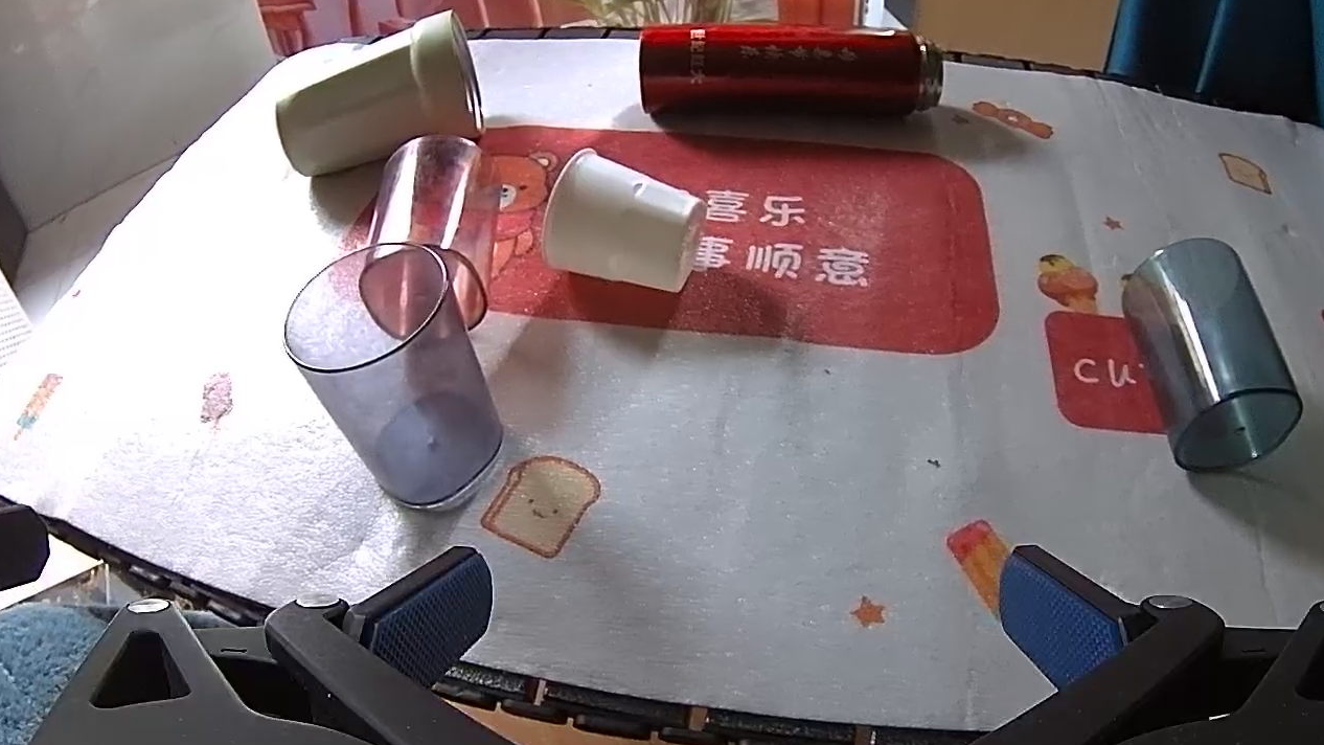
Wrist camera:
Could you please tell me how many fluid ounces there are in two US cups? 16 US fluid ounces
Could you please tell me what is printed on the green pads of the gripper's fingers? The pads on the gripper's fingers are actually blue rather than green, and no printing is visible on them.
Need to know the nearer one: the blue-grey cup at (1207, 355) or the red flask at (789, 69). The blue-grey cup, it seems.
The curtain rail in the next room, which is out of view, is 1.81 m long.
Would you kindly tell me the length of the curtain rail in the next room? The curtain rail in the next room is 1.81 m long.
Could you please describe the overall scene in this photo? Several cups and a shiny red cylindrical flask are arranged on a table covered with a pale cloth printed with cartoon food, stars and red panels with white writing. Most of the items are lying on their sides, and bright light falls across the left of the table. Parts of a black gripper with blue pads are visible along the bottom edge.
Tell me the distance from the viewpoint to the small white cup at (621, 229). Somewhere near 35.9 cm.
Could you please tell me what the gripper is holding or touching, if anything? The gripper does not appear to be holding or touching anything.
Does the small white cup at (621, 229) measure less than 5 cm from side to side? no
